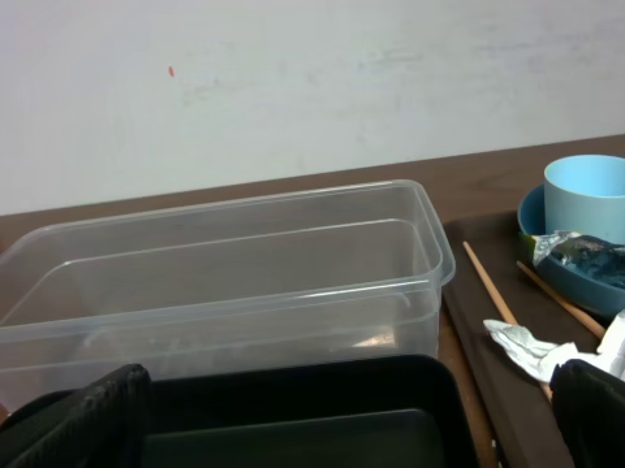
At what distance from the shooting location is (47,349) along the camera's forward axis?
0.264 metres

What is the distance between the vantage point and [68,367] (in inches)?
10.77

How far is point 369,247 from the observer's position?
14.19 inches

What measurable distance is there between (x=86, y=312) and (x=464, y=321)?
1.067 feet

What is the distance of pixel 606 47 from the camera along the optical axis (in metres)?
0.521

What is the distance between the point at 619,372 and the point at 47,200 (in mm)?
735

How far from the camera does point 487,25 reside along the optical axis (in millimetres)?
516

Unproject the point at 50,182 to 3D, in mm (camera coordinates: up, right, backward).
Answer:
(75, -380, -652)

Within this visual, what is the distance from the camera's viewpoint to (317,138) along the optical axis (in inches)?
23.73

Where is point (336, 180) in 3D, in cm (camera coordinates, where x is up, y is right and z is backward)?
(7.7, 3.6, -60.4)

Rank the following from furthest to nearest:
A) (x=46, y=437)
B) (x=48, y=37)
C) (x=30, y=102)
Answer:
(x=30, y=102), (x=48, y=37), (x=46, y=437)

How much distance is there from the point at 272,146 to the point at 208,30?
0.165 m

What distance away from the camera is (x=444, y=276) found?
22.9 centimetres

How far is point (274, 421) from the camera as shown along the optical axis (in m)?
0.279

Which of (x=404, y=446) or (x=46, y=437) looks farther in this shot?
(x=404, y=446)

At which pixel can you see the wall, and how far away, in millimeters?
(323, 78), 561 millimeters

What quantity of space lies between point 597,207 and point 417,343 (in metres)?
0.164

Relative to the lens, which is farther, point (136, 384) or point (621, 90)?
point (621, 90)
